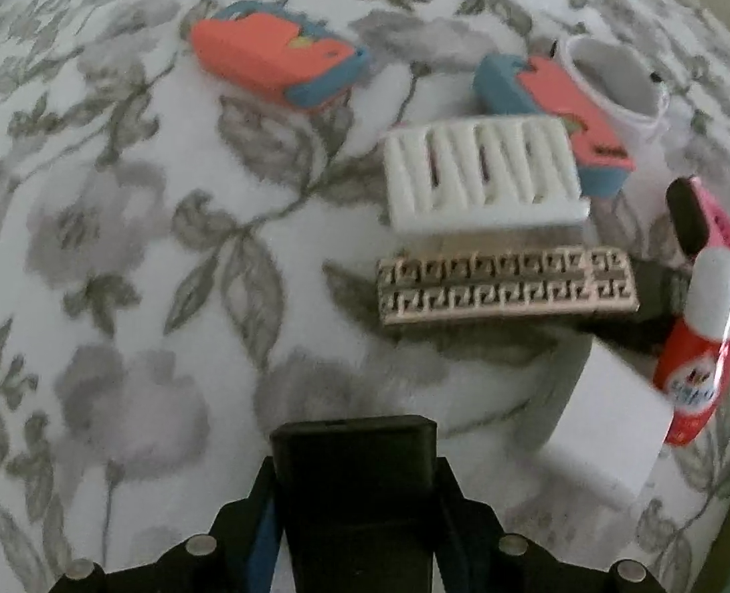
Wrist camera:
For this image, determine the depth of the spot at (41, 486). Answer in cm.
The range from the camera to the spot at (41, 486) is 11.2 centimeters.
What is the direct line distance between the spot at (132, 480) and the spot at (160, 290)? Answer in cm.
A string stretched from the spot at (132, 480) to the spot at (160, 290) would measure 6.8 centimeters.
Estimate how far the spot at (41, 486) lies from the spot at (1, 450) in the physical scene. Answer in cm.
The direct distance between the spot at (1, 450) and the spot at (41, 486) works out to 2.7 centimeters.
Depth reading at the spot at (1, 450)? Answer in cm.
In this image, the depth of the spot at (1, 450) is roughly 11.2 centimeters.
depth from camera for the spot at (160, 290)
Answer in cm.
Relative to the camera, the spot at (160, 290) sits at a depth of 13.4 centimeters.
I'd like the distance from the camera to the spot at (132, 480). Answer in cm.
The spot at (132, 480) sits 11.7 centimeters from the camera.
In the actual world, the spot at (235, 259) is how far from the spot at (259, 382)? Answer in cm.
The 3D distance between the spot at (235, 259) and the spot at (259, 382) comes to 4.4 centimeters.
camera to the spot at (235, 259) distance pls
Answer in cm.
Seen from the camera, the spot at (235, 259) lies at a depth of 13.8 centimeters.
